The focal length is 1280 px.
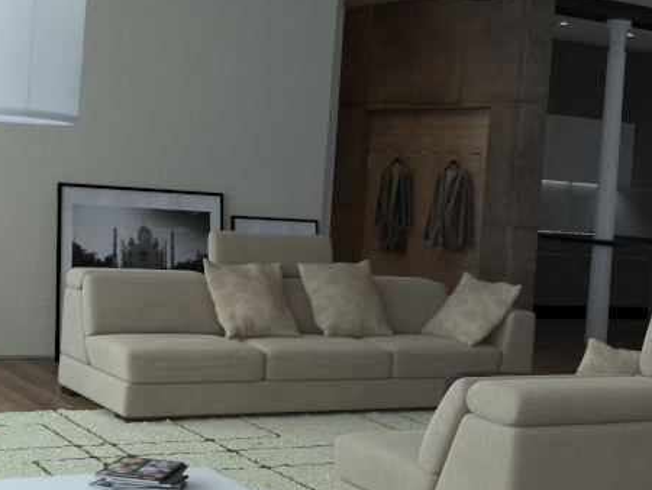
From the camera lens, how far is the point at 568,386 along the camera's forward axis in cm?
396

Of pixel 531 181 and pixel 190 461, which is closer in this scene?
pixel 190 461

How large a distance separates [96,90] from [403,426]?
3.21 m

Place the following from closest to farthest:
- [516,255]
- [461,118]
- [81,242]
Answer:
[81,242] → [516,255] → [461,118]

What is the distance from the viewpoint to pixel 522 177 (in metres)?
10.3

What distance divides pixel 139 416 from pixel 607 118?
20.8 ft

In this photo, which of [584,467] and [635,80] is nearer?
[584,467]

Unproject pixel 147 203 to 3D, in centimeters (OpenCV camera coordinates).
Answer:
(-120, -28, 865)

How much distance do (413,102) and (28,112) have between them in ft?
29.8

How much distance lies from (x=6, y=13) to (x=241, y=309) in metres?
4.54

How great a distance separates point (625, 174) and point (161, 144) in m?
7.33

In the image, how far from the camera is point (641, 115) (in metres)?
14.5

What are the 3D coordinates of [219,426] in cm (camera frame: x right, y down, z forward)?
(-53, 90, 644)

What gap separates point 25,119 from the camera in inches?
123

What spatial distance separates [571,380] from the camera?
409 centimetres

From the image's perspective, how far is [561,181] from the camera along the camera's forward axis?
14.5 meters

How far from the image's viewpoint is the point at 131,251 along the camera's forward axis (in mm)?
8559

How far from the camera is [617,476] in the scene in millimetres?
4001

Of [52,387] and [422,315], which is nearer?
[52,387]

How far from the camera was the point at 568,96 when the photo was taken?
45.8 feet

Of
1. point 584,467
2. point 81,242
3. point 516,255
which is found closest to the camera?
point 584,467

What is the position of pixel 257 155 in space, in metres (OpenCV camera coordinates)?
(-0.49, -0.63, 9.07)

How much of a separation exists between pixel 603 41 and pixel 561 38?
45 centimetres
